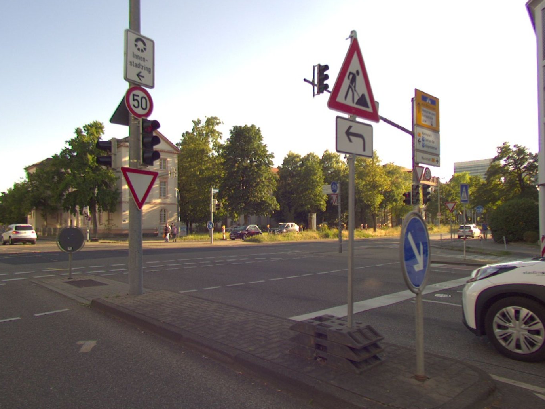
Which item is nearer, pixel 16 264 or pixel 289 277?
pixel 289 277

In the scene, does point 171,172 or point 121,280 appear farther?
point 171,172

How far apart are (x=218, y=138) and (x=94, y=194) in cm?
2074

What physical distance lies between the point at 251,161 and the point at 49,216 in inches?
1536

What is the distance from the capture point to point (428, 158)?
17095mm

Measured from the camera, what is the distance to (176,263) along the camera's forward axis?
1526cm

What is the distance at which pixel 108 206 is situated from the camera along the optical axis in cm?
5254

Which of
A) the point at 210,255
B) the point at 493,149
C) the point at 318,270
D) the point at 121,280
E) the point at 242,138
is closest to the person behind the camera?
the point at 121,280

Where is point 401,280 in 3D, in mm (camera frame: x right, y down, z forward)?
(3404, 1959, 10454)

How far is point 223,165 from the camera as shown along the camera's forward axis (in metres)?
61.1

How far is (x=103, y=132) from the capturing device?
54796 mm

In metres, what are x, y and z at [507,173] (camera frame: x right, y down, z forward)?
(27.01, -3.45, 46.07)

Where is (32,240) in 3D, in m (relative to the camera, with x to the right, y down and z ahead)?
(-19.15, 2.79, 31.08)

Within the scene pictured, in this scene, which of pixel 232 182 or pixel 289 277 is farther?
pixel 232 182

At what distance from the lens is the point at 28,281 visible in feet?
32.8

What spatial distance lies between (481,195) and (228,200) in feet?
110

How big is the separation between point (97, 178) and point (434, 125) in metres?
45.7

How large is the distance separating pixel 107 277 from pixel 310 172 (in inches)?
2315

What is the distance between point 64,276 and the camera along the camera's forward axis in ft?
36.2

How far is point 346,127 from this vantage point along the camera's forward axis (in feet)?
11.6

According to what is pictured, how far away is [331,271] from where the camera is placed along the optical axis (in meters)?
12.7

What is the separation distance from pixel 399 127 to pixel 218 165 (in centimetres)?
4927

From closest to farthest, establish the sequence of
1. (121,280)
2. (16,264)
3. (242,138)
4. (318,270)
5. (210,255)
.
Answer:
(121,280), (318,270), (16,264), (210,255), (242,138)
